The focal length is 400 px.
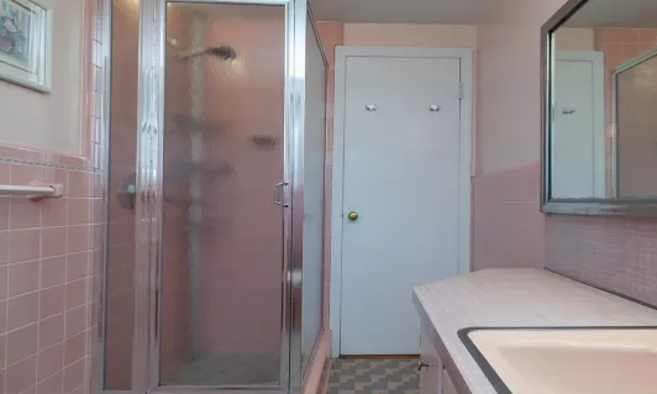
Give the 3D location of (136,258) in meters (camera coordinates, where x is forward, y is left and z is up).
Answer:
(1.69, 0.75, -0.25)

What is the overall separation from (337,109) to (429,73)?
631 millimetres

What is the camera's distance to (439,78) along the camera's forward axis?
8.23 ft

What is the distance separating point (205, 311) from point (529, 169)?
1.47 metres

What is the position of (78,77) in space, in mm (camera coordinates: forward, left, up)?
(1606, 915, 444)

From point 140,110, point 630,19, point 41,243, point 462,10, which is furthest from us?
point 462,10

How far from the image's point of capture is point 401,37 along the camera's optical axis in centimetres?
256

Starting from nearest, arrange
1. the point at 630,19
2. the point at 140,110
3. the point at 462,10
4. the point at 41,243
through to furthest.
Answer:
the point at 630,19 < the point at 41,243 < the point at 140,110 < the point at 462,10

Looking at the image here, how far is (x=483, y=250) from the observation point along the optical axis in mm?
2275

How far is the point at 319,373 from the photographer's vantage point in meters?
1.93

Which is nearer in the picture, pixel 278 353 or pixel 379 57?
pixel 278 353

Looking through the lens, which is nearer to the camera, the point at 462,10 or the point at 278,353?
the point at 278,353

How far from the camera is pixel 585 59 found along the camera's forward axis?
1.20 m

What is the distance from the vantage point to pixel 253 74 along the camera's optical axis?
168cm

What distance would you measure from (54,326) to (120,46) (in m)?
1.07

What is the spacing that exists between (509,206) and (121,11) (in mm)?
1866

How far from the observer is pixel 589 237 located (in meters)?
1.16

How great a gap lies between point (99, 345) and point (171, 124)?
0.92 meters

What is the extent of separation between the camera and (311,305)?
2077 millimetres

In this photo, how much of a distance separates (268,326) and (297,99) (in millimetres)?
941

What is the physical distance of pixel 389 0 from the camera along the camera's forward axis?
7.42 feet

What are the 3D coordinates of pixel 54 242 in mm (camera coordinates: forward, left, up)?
(1471, 914, -156)

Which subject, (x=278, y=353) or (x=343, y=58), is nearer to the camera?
(x=278, y=353)
